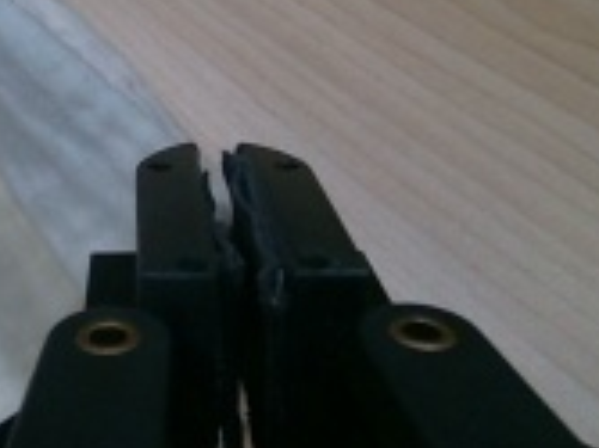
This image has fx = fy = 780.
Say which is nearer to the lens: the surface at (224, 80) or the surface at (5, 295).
Comparing the surface at (224, 80) and the surface at (5, 295), the smaller distance from the camera belongs to the surface at (5, 295).
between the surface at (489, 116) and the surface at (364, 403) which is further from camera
Given the surface at (489, 116) and the surface at (364, 403), the farther one from the lens is the surface at (489, 116).
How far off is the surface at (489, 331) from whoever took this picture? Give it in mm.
The distance between the camera and the surface at (489, 331) comes out to 168 millimetres.
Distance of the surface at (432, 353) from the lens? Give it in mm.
From the viewpoint of this photo, the surface at (432, 353) is 70 millimetres away.
